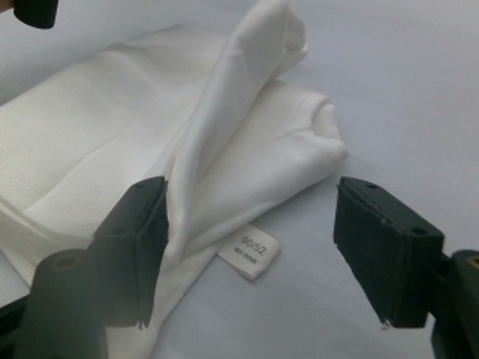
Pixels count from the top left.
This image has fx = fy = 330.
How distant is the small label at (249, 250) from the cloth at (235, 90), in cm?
7.5

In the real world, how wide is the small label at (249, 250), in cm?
2.2

